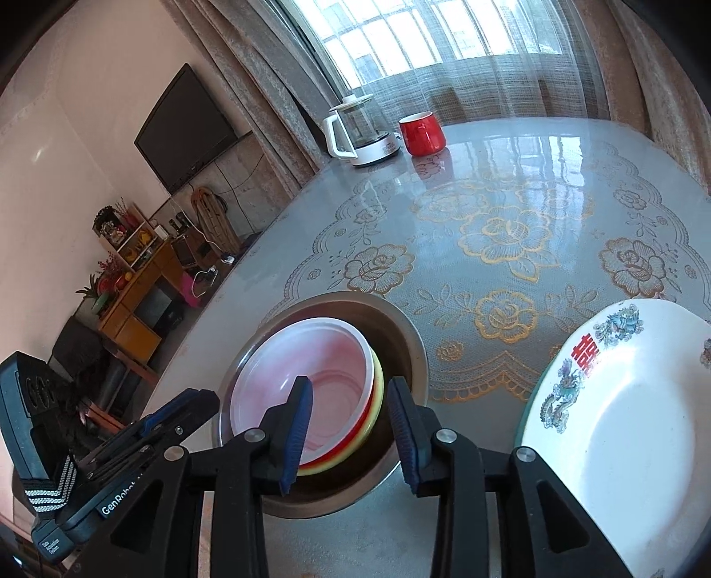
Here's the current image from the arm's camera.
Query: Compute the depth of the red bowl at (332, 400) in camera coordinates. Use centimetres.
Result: ~22.5 centimetres
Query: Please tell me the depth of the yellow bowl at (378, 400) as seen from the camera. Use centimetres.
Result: ~15.8 centimetres
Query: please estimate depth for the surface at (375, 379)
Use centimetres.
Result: ~16.0 centimetres
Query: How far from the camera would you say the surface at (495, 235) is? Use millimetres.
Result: ~268 millimetres
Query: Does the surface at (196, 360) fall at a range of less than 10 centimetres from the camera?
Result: no
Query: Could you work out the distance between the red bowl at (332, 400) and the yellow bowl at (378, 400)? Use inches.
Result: ~3.1 inches
